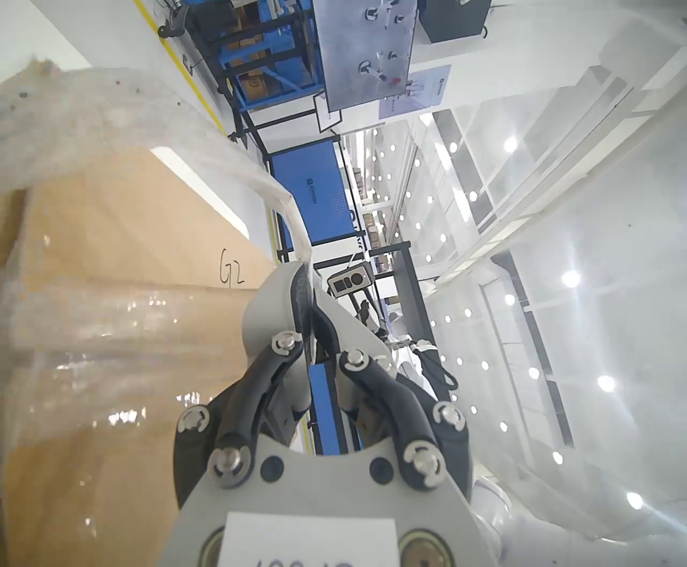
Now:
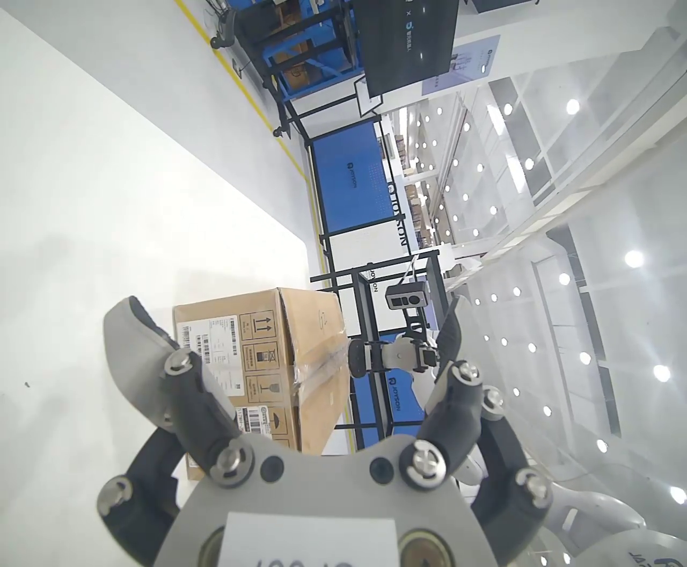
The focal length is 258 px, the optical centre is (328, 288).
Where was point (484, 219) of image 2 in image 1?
[436, 246]
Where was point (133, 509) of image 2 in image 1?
on the gripper
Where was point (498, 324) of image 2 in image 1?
[453, 344]
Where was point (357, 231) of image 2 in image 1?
[316, 247]
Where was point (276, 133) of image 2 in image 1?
[230, 138]
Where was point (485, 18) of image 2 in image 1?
[438, 48]
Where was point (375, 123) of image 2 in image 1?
[334, 146]
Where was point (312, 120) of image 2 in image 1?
[270, 133]
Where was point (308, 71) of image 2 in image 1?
[267, 83]
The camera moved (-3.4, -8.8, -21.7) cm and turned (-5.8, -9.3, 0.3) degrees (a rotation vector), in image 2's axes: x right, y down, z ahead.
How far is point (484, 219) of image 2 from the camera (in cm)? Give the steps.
In image 1: (436, 246)
Lens distortion: small
With the camera's turn undone = (436, 246) rotated by (5.8, 9.3, -0.3) degrees = (492, 213)
Parallax in x = 492 - 484 = 8 px, too small to triangulate
Depth ≈ 529.5 cm
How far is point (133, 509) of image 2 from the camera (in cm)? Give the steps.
In image 1: it moves with the camera, so can't triangulate
Depth ≈ 6.1 cm
